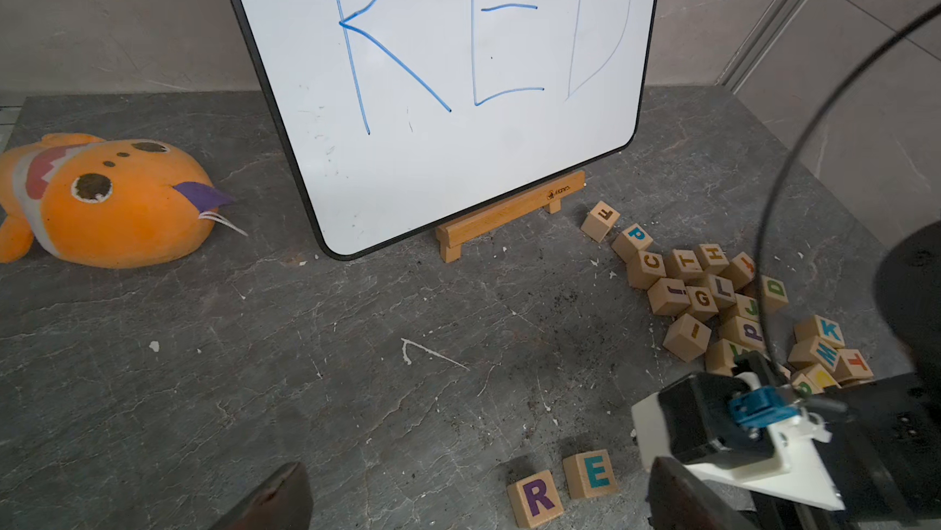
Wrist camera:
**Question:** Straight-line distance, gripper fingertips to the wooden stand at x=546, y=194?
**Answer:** 34.6 cm

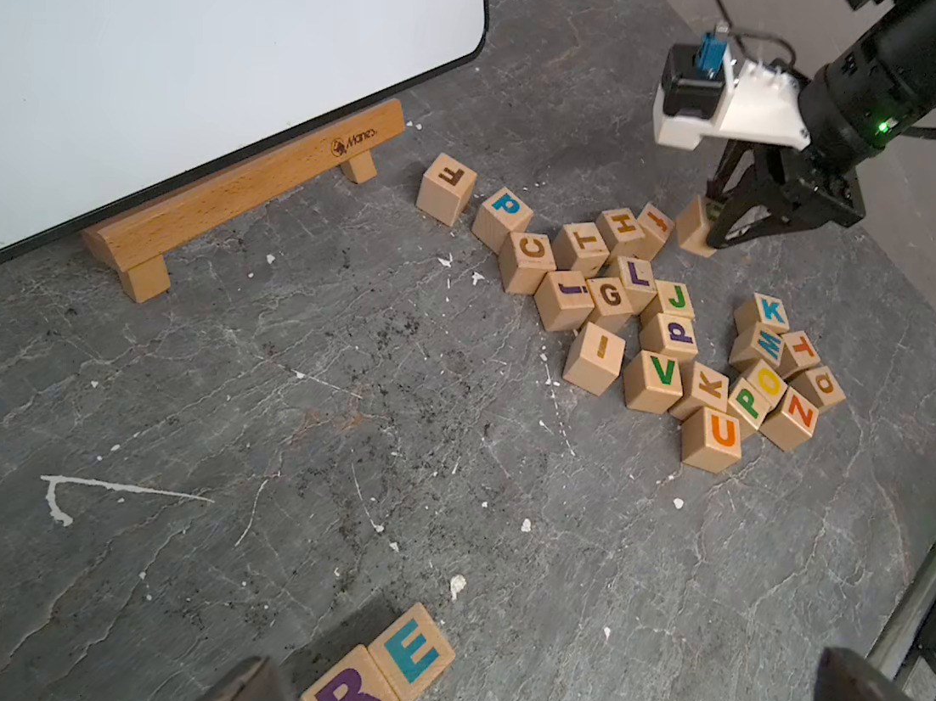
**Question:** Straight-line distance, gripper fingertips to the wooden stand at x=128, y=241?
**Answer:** 28.1 cm

